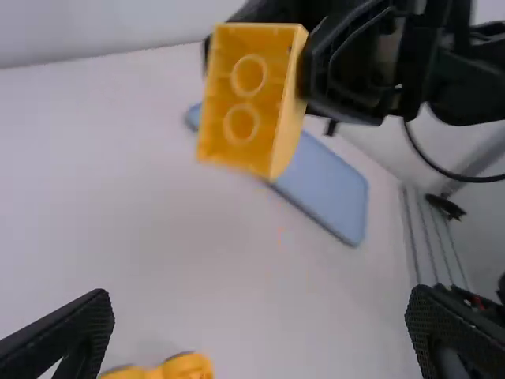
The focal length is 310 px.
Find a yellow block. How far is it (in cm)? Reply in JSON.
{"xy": [253, 112], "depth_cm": 8.3}
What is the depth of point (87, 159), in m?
0.359
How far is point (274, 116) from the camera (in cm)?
8.1
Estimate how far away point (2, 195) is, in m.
0.279
